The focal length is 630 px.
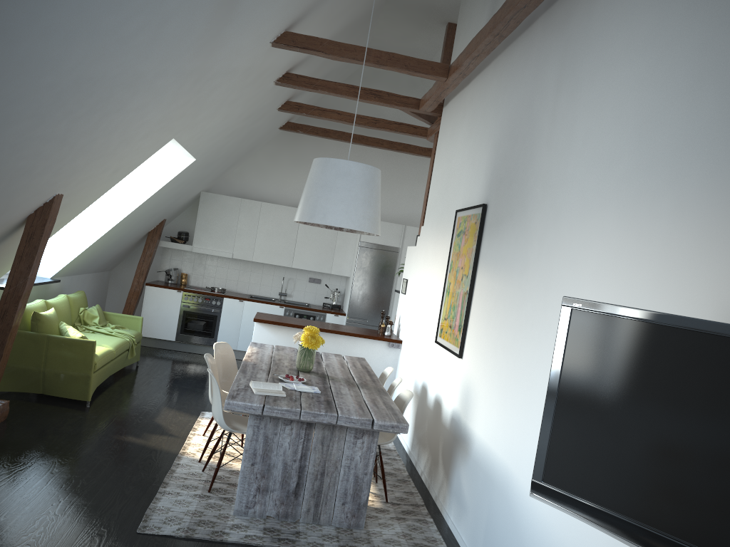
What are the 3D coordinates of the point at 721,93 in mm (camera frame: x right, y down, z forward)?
(1256, -635, 2230)

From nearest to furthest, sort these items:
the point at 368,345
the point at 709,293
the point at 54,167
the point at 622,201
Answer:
the point at 709,293 < the point at 622,201 < the point at 54,167 < the point at 368,345

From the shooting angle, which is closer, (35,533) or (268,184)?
(35,533)

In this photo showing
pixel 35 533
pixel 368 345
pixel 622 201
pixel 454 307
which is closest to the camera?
pixel 622 201

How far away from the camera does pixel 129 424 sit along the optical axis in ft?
18.0

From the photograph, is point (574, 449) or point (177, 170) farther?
point (177, 170)

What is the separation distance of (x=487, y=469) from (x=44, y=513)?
2.61 metres

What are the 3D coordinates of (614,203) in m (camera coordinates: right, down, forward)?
(1.13, -0.32, 2.85)

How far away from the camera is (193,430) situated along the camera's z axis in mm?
5583

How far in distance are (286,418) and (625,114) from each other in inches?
102

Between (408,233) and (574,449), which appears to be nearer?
(574,449)

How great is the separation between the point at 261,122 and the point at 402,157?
274 cm

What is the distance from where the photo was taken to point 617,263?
2.75 meters

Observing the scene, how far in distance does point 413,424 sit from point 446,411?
1.11m

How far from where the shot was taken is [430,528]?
4.32 meters

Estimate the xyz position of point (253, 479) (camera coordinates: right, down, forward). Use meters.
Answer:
(-0.71, 1.31, 4.01)

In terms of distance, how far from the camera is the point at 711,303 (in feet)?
6.89

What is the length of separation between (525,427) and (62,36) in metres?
3.10

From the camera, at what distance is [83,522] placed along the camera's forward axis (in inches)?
142

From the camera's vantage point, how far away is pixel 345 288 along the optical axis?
10.1 metres

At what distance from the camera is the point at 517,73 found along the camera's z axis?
4.55 meters

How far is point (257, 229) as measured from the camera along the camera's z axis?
948cm

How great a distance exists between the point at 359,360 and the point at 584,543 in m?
3.61
